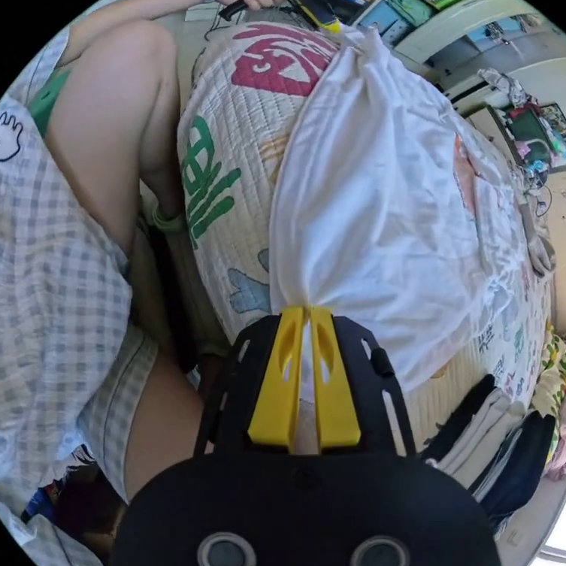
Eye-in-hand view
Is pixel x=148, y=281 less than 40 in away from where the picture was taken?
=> Yep.
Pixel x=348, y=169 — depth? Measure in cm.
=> 18.7 cm.
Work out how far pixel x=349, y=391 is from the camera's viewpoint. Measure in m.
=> 0.064 m.
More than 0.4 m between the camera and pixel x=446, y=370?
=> Nope.
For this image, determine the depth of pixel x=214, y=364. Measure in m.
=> 0.486 m.
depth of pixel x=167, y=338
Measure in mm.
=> 482 mm.
